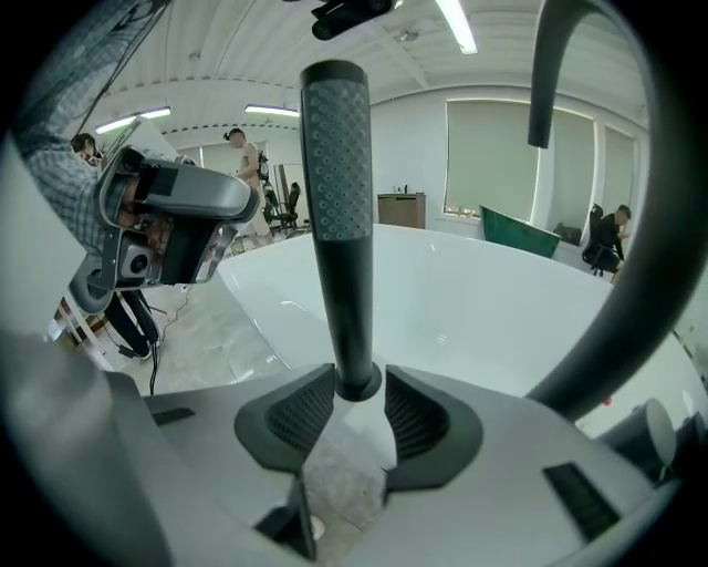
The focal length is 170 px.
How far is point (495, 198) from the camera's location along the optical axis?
2.345 m

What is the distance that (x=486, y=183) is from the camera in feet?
7.677

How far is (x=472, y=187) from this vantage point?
2532 millimetres

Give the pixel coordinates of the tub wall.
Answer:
(464, 311)

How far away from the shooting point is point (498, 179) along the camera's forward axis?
85.39 inches
